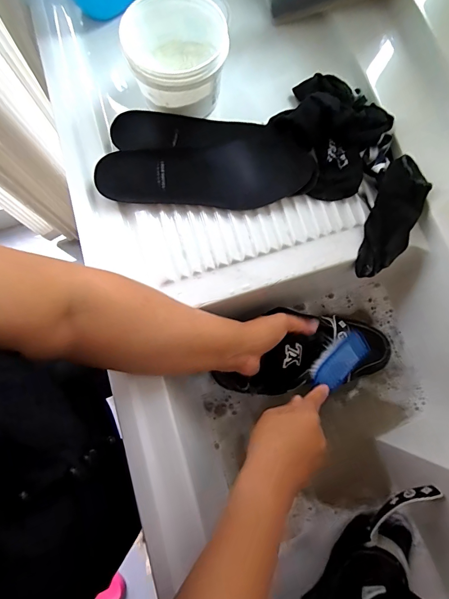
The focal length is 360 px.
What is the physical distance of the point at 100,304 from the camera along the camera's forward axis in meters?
0.318

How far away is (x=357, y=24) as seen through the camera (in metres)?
0.502

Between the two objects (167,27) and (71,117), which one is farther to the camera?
(71,117)

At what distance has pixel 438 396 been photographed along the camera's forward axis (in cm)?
54.4

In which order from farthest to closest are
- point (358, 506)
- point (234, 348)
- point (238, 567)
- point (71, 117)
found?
point (71, 117), point (358, 506), point (234, 348), point (238, 567)

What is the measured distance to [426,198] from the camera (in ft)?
1.461

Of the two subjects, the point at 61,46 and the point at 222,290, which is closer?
the point at 222,290

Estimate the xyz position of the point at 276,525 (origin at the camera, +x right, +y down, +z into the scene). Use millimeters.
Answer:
(46, 199, 333)

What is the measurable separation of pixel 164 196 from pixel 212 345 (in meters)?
0.192

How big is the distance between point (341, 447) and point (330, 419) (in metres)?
0.038

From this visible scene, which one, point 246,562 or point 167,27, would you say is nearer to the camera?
point 246,562

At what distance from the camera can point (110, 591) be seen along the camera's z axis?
111.3 centimetres

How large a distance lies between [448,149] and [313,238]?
0.690ft

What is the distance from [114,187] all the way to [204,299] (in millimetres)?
177

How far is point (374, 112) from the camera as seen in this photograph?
0.430m

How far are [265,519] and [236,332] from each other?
179 millimetres

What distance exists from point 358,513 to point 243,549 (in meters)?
0.275

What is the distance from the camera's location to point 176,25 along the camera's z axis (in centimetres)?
43.2

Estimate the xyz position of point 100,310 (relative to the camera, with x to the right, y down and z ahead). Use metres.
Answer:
(-0.110, 0.009, 0.319)

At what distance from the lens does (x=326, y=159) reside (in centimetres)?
44.5

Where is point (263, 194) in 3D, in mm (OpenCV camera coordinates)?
(50, -135, 444)

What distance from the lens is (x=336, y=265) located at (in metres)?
0.454

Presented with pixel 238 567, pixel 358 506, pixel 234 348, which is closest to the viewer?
pixel 238 567
